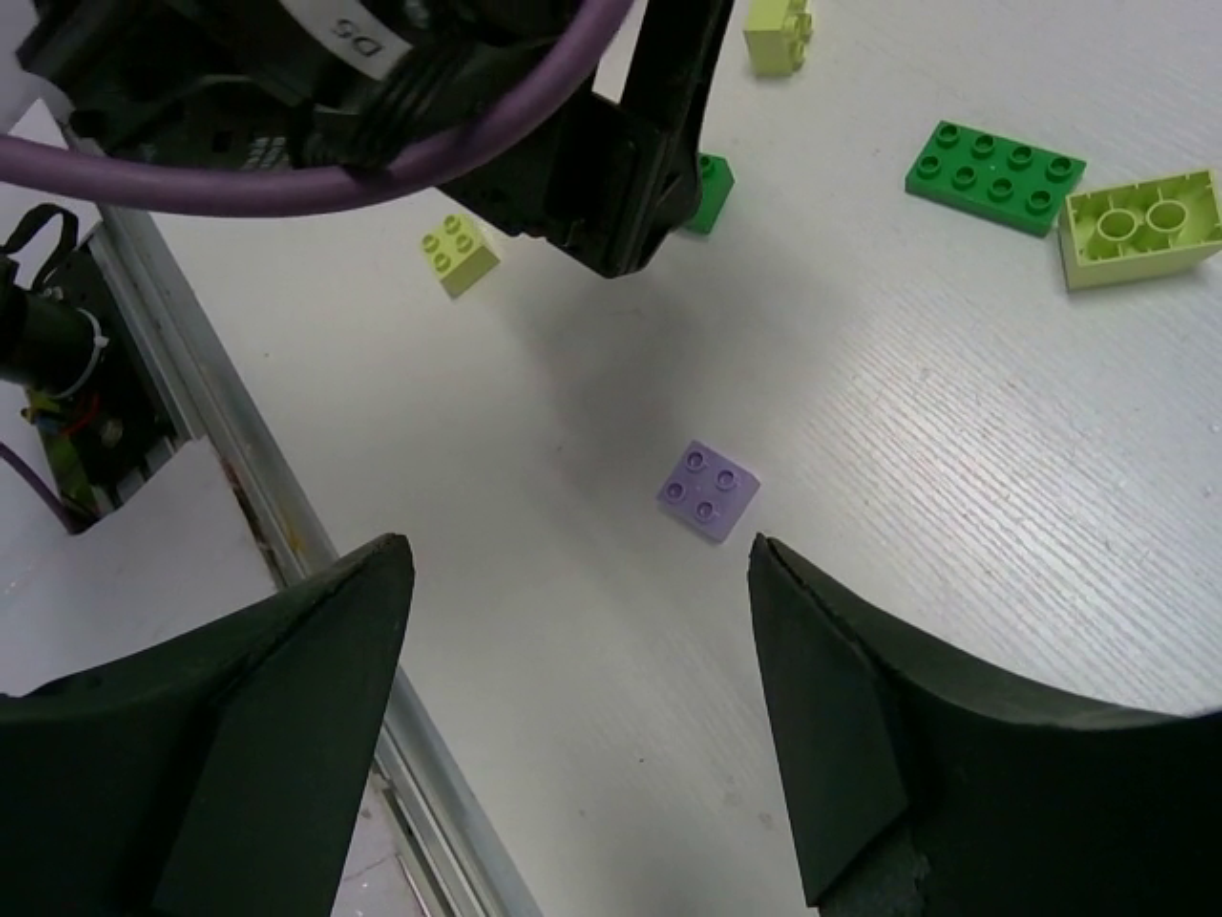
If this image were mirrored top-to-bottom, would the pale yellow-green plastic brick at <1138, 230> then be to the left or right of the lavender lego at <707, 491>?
right

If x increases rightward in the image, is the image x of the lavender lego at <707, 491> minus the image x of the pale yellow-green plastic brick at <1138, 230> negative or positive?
negative

